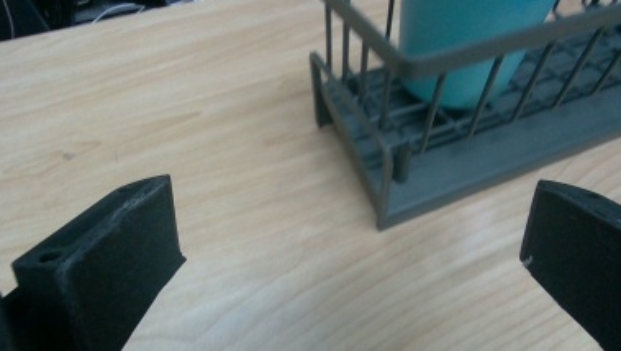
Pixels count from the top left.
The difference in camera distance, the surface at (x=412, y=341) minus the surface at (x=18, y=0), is -97.1 centimetres.
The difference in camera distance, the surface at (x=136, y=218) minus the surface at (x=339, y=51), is -24.1 centimetres.
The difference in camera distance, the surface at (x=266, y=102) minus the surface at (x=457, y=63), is 14.7 centimetres.
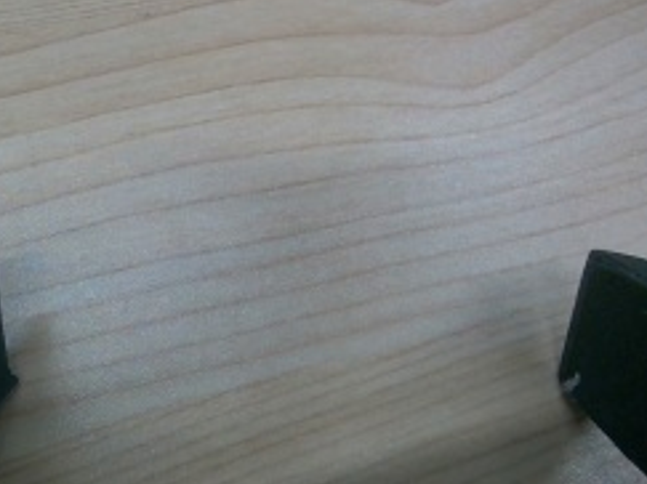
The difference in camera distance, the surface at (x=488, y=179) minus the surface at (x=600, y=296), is 3.3 centimetres.
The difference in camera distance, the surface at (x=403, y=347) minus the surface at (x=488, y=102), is -2.6 centimetres.
